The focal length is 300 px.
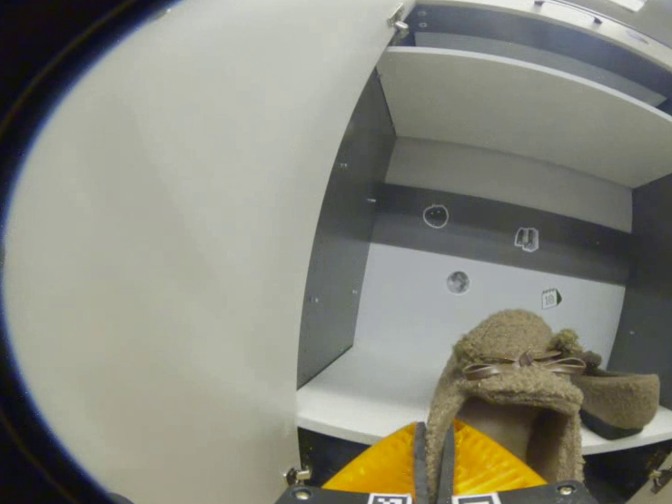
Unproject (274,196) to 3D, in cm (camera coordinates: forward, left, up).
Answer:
(17.5, 3.9, 3.8)

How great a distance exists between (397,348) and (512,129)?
0.488m

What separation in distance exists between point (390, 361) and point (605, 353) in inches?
17.38

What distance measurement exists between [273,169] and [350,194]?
20.5 centimetres

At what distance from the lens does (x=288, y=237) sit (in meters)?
0.201

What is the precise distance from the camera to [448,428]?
0.320 ft

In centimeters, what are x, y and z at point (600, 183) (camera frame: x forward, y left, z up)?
(39.1, -51.6, 18.2)

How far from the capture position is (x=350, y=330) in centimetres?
48.2

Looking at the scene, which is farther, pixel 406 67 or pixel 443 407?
pixel 406 67

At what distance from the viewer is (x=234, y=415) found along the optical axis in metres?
0.148

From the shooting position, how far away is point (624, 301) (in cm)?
34.6

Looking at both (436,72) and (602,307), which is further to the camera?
(602,307)

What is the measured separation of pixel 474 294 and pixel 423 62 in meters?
0.434

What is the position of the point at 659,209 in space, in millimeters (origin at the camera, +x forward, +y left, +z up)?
(266, -559, 116)

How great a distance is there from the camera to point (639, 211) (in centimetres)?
33.1

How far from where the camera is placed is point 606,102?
0.656 feet

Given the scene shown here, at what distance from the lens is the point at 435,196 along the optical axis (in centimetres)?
50.0

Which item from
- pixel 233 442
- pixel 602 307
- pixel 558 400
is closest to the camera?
pixel 558 400

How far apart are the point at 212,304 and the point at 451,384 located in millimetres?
131

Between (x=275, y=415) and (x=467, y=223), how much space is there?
452mm

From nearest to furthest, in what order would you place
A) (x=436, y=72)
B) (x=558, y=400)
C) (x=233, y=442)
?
(x=558, y=400), (x=233, y=442), (x=436, y=72)

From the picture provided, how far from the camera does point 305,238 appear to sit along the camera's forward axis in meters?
0.224

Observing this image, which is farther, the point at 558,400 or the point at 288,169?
the point at 288,169
